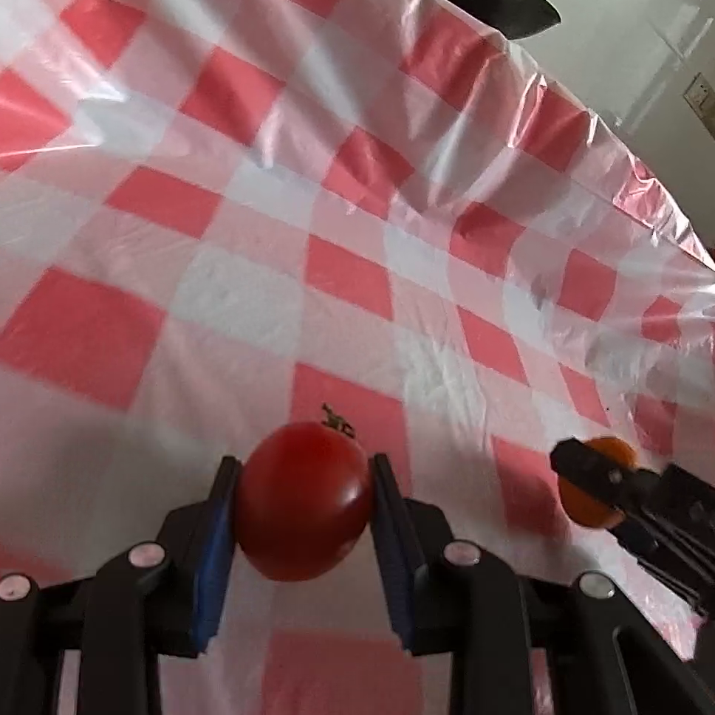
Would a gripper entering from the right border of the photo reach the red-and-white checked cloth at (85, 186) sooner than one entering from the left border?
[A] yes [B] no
[B]
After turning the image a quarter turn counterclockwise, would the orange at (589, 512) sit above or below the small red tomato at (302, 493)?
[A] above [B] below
[A]
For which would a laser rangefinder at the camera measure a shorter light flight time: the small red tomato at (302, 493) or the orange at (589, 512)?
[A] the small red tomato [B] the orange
[A]
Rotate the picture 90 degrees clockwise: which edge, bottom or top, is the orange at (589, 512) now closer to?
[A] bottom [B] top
[A]
